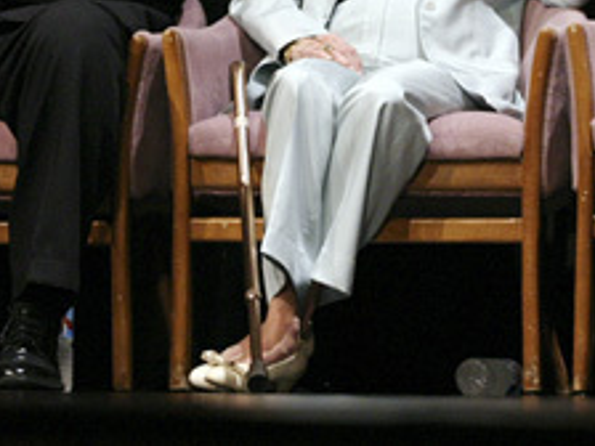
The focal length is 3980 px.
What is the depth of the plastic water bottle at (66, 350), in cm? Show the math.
Edges: (68, 309), (67, 393)
Real size ≈ 15.4 cm
Size in the image = √((68 − 67)² + (393 − 309)²) = 84 px
Depth = focal length × real size ÷ size in the image = 3980 × 15.4 ÷ 84 = 729.7 cm
